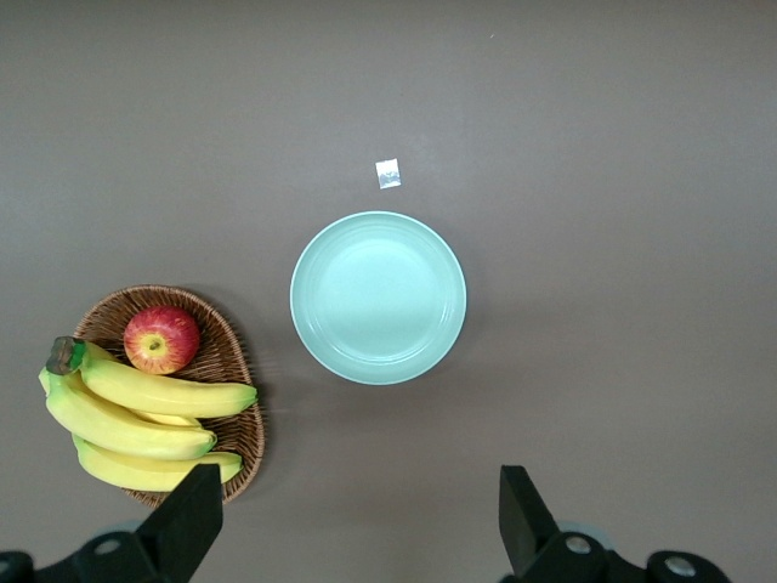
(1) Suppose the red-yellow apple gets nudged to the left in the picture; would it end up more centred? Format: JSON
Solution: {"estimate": "no"}
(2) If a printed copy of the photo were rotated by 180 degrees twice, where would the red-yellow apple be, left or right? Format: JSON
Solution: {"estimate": "left"}
